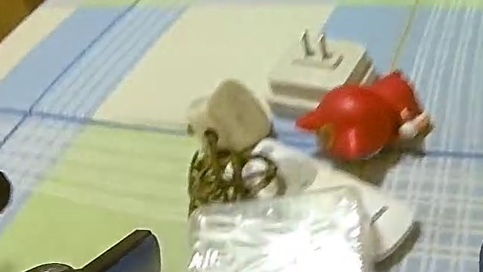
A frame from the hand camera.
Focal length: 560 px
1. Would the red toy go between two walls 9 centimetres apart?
Yes
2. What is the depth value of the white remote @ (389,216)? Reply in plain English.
Close to 27.7 centimetres.
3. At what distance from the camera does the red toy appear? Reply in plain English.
It's about 30.8 centimetres away.
